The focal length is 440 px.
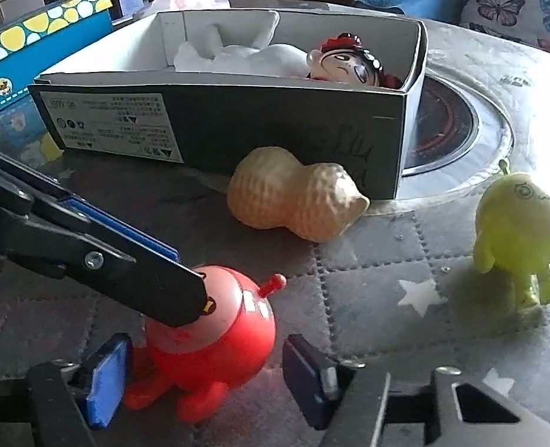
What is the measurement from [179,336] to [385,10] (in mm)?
1356

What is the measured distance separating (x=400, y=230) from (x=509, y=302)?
7.4cm

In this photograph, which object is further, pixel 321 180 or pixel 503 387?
pixel 321 180

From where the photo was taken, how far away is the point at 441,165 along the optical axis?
0.293 metres

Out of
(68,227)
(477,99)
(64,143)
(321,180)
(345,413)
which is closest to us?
(345,413)

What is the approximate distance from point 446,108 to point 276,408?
30.7cm

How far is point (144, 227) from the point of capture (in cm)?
25.7

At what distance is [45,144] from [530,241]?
15.30 inches

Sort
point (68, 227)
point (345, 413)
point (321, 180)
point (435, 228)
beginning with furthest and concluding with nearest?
point (435, 228) → point (321, 180) → point (68, 227) → point (345, 413)

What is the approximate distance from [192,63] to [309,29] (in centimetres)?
12.0

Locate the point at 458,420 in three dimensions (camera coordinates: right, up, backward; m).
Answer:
(0.034, -0.034, -0.067)

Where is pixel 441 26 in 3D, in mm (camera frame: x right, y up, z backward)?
(252, 284, -563)

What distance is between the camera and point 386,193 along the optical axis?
261 millimetres

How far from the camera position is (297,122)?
24.7 cm

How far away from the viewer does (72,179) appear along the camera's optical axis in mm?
310

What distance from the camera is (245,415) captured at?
16.3cm

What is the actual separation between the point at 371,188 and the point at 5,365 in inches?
8.97

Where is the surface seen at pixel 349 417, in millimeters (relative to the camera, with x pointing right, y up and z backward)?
(14, -35, -73)

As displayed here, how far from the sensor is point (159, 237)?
0.820 ft

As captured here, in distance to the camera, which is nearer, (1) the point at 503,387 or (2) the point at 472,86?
(1) the point at 503,387

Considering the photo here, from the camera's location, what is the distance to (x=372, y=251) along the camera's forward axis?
229 millimetres

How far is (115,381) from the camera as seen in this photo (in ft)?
0.336
